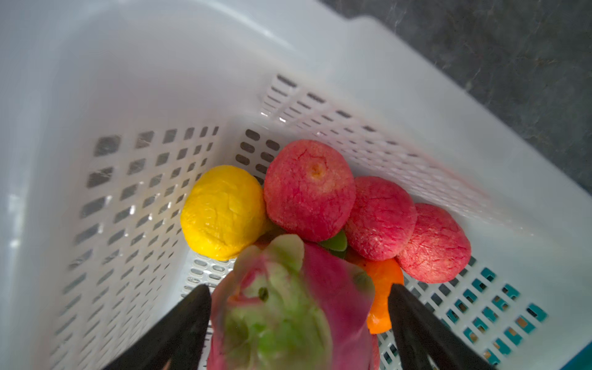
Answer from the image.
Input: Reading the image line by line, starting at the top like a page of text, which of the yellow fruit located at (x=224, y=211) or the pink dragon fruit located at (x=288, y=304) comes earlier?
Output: the yellow fruit
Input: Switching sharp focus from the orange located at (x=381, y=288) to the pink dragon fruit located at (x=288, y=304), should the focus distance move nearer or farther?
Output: nearer
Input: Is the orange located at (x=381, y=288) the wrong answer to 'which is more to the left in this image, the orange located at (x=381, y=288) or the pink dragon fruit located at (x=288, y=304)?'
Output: yes
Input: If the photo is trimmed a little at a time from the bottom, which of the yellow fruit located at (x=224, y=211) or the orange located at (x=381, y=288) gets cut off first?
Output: the orange
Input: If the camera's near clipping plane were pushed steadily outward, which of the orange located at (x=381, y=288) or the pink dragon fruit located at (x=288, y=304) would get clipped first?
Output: the pink dragon fruit
